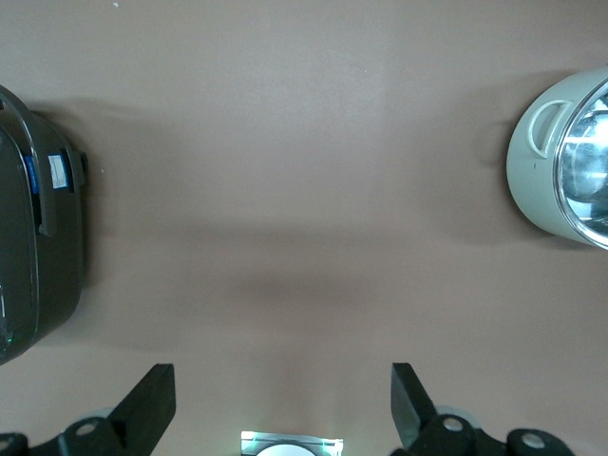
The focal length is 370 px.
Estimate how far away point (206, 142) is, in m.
0.577
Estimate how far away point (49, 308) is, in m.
0.502
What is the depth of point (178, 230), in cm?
60.9
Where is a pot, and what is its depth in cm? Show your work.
Position in the image: (538, 166)
Edge pixels: (556, 83), (556, 235)
Span in the image = 235 - 83 = 152 px
Real span ≈ 21.8 cm
Depth = focal length · real span / span in the image = 370 · 21.8 / 152 = 53.1 cm
